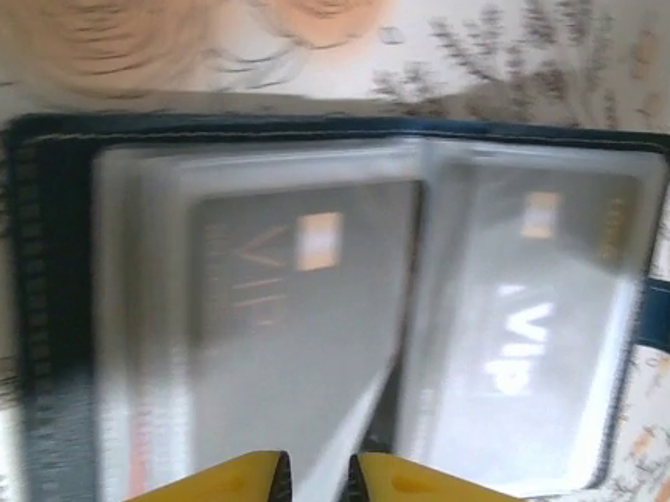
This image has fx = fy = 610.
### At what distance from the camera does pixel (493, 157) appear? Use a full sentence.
Measured from the camera, pixel (493, 157) is 5.4in away.

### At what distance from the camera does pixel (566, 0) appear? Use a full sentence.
Measured from the camera, pixel (566, 0) is 6.2in away.

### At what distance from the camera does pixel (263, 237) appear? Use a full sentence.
Measured from the camera, pixel (263, 237) is 4.3in away.

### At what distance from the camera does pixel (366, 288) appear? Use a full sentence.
Measured from the camera, pixel (366, 288) is 5.0in away.

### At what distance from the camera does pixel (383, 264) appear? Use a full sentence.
Measured from the camera, pixel (383, 264) is 5.1in away.

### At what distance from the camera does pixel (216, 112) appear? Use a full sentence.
Measured from the camera, pixel (216, 112) is 4.3in away.

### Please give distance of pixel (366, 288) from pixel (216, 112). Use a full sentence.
The segment joining pixel (366, 288) and pixel (216, 112) has a length of 1.8in.

